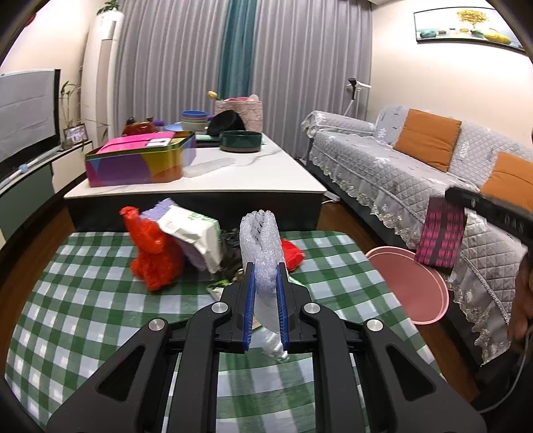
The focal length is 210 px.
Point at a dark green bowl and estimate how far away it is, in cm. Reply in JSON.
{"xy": [243, 142], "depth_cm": 61.8}
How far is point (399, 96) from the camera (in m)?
1.440
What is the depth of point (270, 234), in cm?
13.8
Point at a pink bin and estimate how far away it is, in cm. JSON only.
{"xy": [420, 289], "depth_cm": 41.6}
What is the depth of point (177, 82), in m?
1.617
